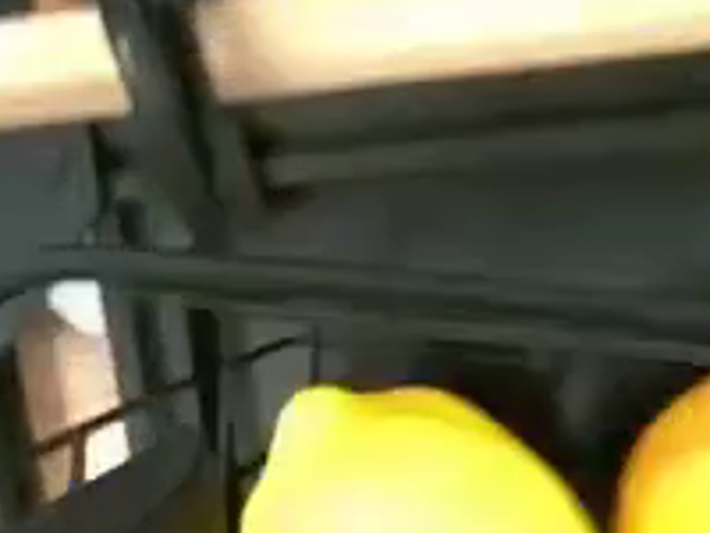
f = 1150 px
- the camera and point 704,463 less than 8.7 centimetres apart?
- No
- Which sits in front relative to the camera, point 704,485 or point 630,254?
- Point 704,485
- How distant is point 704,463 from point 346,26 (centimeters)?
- 11.7 centimetres
